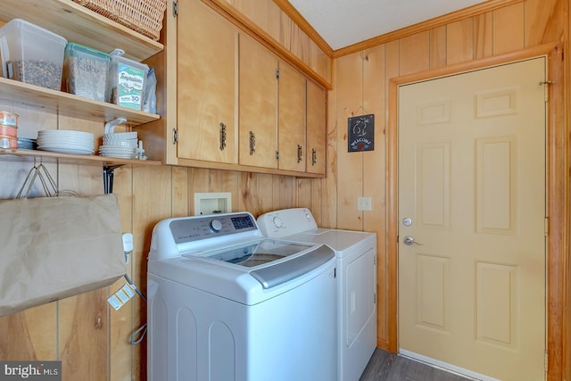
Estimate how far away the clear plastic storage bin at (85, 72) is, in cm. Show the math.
Opposite edges: (87, 47), (87, 98)
Real size ≈ 18.4 cm
Size in pixels = 98 − 47 = 51 px
Focal length ≈ 260 px
Distance from the camera = focal length × real size / size in pixels = 260 × 18.4 / 51 = 93.8 cm
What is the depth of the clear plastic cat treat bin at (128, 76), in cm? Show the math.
Opposite edges: (123, 51), (123, 107)
Real size ≈ 21.8 cm
Size in pixels = 107 − 51 = 56 px
Distance from the camera = focal length × real size / size in pixels = 260 × 21.8 / 56 = 101.2 cm
